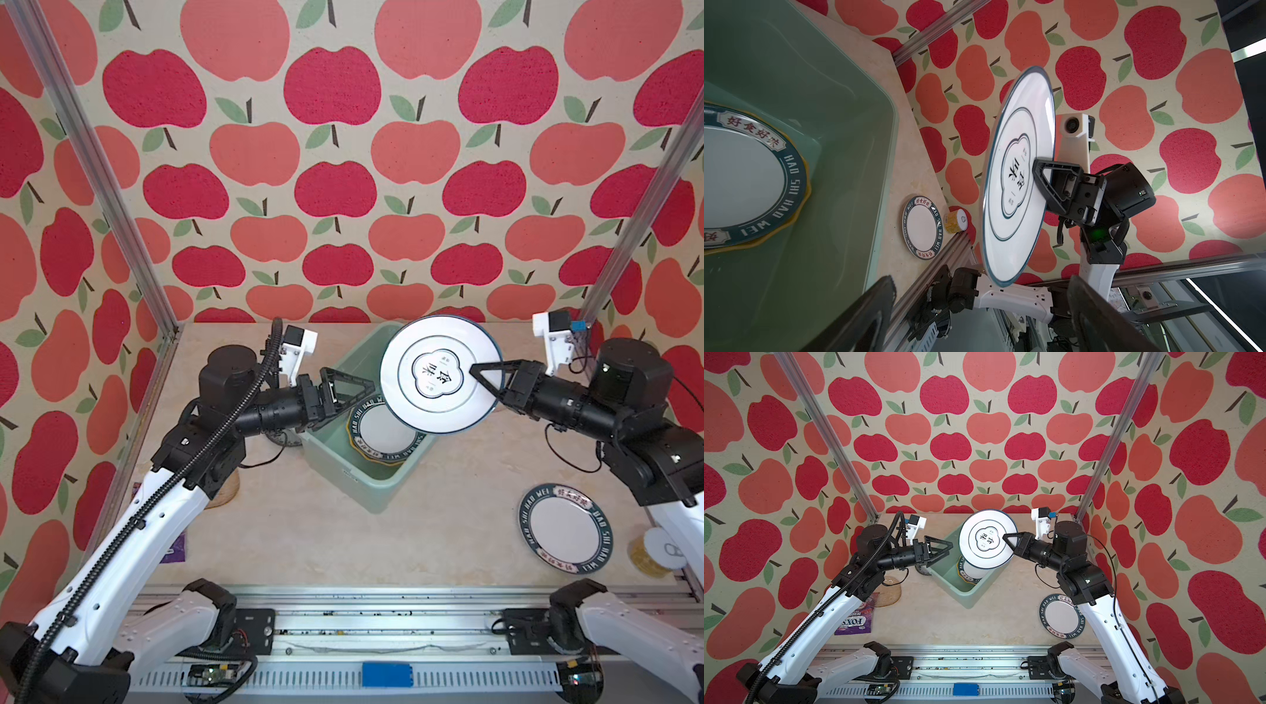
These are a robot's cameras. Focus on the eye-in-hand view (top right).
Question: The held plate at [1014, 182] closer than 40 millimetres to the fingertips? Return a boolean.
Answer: False

